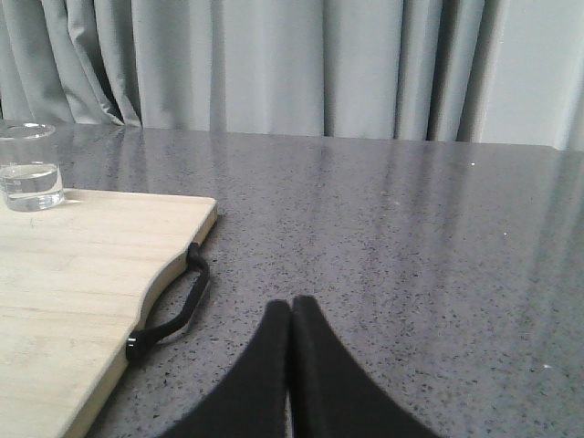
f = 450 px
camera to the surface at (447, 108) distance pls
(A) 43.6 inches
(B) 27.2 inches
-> (B)
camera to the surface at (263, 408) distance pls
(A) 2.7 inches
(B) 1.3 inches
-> (A)
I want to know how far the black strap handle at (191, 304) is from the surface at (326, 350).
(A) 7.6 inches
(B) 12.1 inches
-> (A)
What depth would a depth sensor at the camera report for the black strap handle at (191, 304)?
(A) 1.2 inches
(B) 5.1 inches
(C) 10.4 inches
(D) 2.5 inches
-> (C)
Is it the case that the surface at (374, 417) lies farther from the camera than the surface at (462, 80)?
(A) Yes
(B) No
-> (B)
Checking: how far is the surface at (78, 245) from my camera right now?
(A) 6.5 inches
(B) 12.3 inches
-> (B)
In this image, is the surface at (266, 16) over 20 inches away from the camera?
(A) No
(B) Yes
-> (B)
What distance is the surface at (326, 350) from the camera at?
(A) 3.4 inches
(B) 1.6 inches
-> (A)
